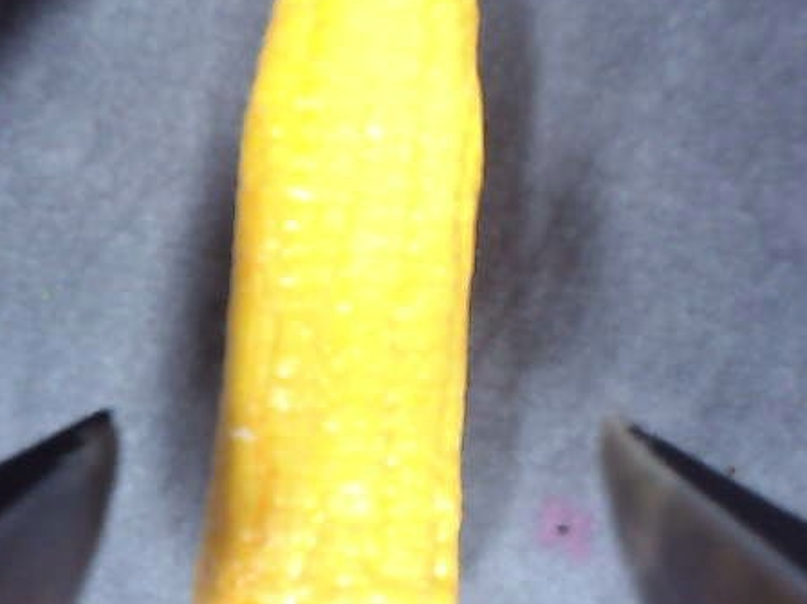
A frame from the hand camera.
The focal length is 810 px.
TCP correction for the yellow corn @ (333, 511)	7 mm to the left, then 0 mm down.
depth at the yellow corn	115 mm.
